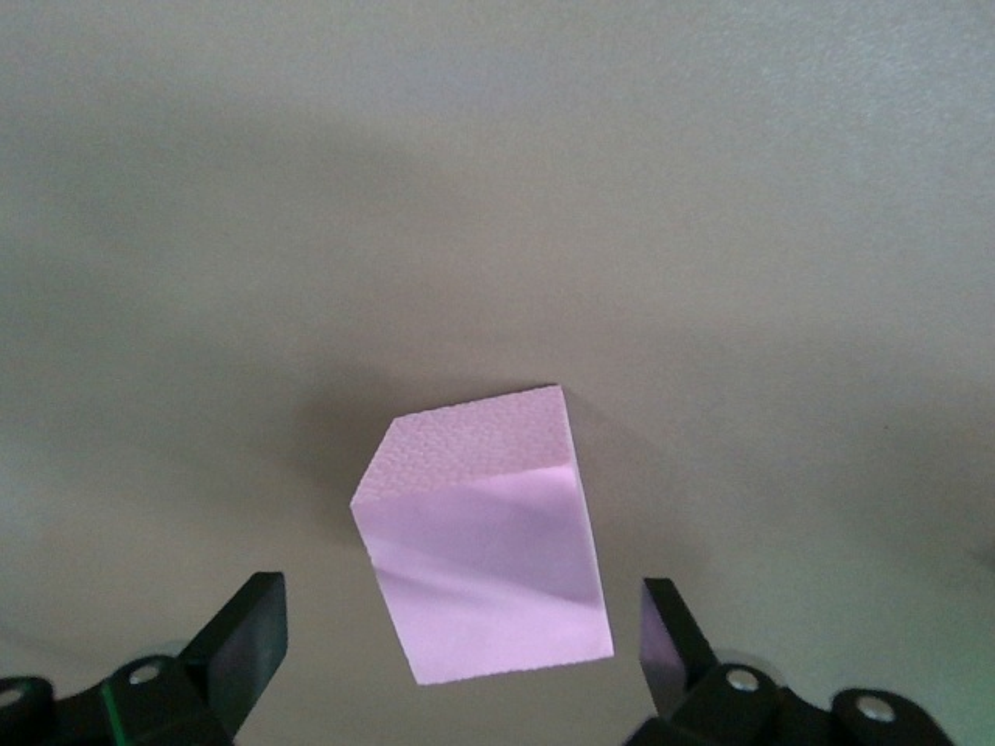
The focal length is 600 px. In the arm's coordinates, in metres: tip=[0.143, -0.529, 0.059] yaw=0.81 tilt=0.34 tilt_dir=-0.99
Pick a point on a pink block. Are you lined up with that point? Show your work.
Pink block: pixel (484, 560)
Where the gripper would land: (464, 607)
Error right in the image ≈ 0.007 m
Error up in the image ≈ 0.019 m
Image right, in the arm's axes = (cos(yaw), sin(yaw)) = (cos(0.81), sin(0.81)) = (0.689, 0.724)
Image up, in the arm's axes = (-sin(yaw), cos(yaw)) = (-0.724, 0.689)
Move = error right · image right + error up · image up = 0.007 · (0.689, 0.724) + 0.019 · (-0.724, 0.689) = (-0.009, 0.018) m
New position = tip + move = (0.143, -0.529) + (-0.009, 0.018) = (0.134, -0.511) m
Distance to move = √((-0.009)² + 0.018²) = 0.02012 m
Lined up (within 0.02 m)? 0.02012 ≥ 0.02, so no
